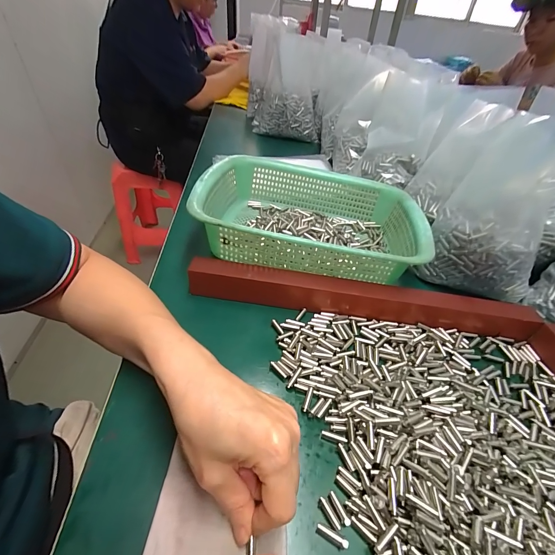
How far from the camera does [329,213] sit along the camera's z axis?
0.516 m

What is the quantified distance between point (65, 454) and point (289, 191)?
1.461 ft

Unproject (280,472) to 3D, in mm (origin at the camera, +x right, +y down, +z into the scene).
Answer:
(2, 110, 169)

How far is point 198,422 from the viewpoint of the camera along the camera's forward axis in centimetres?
18.3

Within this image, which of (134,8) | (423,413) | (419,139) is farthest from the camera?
(134,8)

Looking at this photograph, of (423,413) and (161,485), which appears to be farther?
(423,413)

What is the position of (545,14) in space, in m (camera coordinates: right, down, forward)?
(0.889, -0.869, 0.959)

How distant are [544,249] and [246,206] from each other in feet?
1.422

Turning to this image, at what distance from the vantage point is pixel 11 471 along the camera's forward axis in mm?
276

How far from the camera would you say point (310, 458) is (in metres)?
0.234

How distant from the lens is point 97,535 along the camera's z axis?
0.190 m

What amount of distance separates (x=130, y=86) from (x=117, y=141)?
0.222 metres

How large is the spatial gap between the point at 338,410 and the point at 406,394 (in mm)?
65

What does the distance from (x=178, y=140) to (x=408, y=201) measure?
36.90 inches

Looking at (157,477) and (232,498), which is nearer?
(232,498)

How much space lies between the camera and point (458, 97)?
1.548ft

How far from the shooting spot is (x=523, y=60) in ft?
3.760

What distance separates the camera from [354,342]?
1.046 ft

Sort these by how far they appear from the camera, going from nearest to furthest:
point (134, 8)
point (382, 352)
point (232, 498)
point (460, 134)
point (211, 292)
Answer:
point (232, 498) < point (382, 352) < point (211, 292) < point (460, 134) < point (134, 8)

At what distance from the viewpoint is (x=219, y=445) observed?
6.98 inches

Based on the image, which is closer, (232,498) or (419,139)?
(232,498)

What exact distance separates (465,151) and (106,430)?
522 mm

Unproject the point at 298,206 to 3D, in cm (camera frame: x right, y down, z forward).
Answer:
(3.7, -12.2, 51.8)
